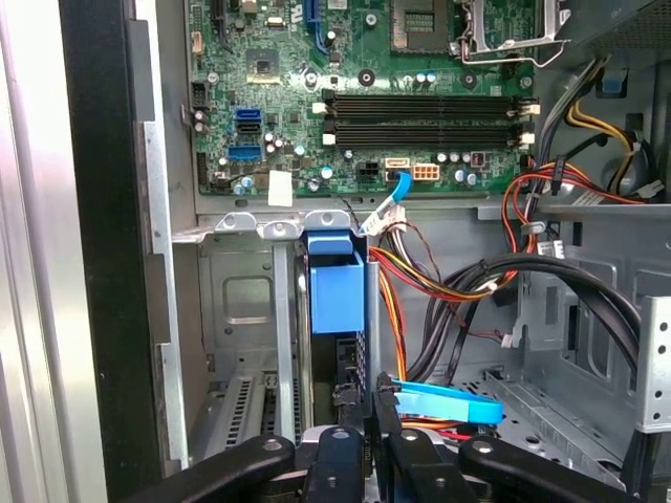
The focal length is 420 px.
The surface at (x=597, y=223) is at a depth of 25 centimetres.
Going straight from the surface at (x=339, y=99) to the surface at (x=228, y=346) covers 20 centimetres.
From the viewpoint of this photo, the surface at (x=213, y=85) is 28 centimetres away.
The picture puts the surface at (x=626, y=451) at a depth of 23 centimetres.
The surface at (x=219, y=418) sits 25 centimetres from the camera.
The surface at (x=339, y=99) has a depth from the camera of 29 centimetres.
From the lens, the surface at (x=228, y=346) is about 32 centimetres away.
